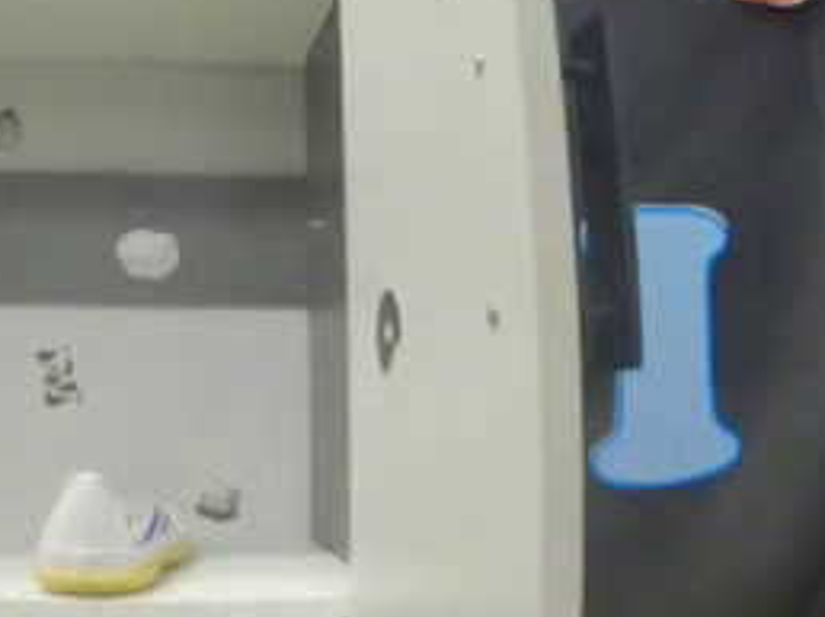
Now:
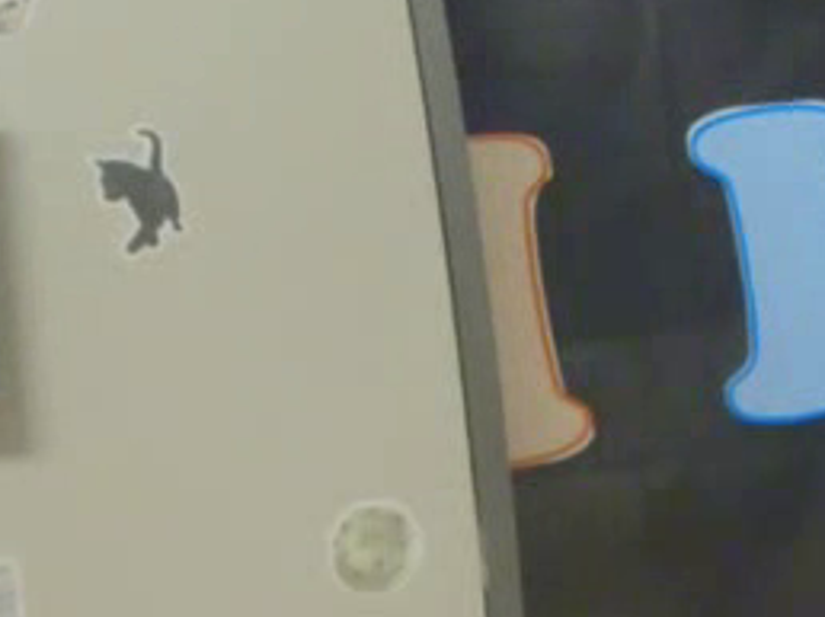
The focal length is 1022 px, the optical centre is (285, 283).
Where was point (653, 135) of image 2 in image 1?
hidden
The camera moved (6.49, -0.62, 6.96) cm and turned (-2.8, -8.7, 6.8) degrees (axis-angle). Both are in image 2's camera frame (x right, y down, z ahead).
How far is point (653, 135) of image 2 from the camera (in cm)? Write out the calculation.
In image 1: hidden, so can't triangulate
Estimated depth: about 84.8 cm
